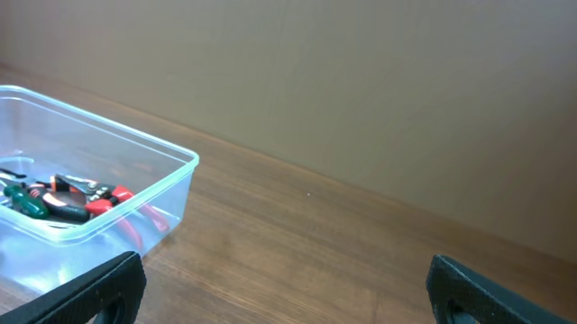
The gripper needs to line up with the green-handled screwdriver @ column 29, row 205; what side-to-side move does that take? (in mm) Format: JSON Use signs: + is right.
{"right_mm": -286}

